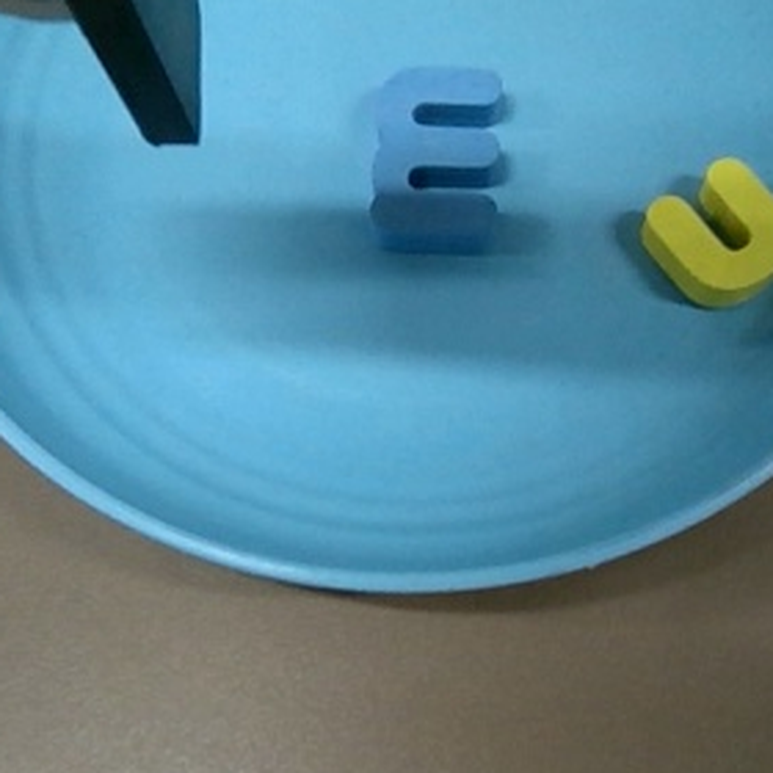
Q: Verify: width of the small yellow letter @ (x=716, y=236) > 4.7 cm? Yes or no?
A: no
